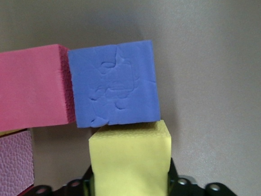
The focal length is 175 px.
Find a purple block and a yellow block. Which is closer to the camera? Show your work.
Purple block: pixel (15, 165), depth ~ 17.1 cm
Yellow block: pixel (130, 168), depth ~ 12.7 cm
Compare the depths: 12.7 < 17.1
Answer: yellow block
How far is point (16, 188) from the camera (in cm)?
17.1
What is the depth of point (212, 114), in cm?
18.2
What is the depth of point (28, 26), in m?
0.191
